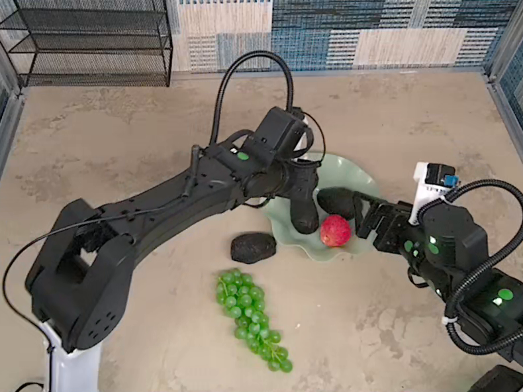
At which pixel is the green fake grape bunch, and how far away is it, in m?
(240, 296), 0.839 m
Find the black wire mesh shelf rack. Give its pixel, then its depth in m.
(67, 10), 1.123 m
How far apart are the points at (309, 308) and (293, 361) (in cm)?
9.0
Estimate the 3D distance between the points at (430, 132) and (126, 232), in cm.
83.3
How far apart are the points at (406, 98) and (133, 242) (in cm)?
87.3
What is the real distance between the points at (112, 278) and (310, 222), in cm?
51.2
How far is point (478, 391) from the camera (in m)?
0.676
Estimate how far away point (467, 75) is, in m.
1.254
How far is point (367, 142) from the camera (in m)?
1.094
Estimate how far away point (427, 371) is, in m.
0.811
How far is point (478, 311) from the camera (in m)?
0.581
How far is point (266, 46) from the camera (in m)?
1.223
